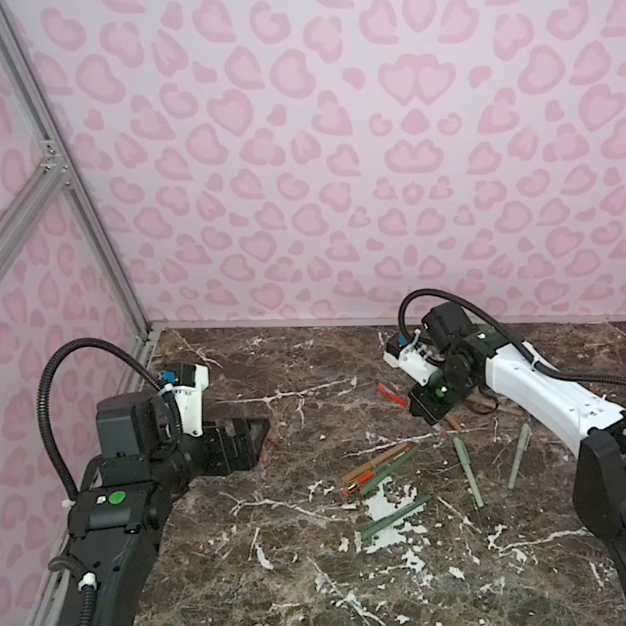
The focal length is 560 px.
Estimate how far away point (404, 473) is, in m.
0.997
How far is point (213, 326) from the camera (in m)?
1.245
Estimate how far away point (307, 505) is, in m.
0.961
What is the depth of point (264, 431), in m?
0.756
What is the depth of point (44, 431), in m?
0.550
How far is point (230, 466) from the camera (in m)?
0.696
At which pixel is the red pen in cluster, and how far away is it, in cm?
(351, 489), 97.0 cm
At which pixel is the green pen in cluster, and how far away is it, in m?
(388, 469), 0.995 m
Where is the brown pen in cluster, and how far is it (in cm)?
(403, 448), 102.6 cm
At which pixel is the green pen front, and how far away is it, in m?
(424, 499), 0.960 m
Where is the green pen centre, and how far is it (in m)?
(460, 446), 1.022 m
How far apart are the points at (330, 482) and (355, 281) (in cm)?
43.6
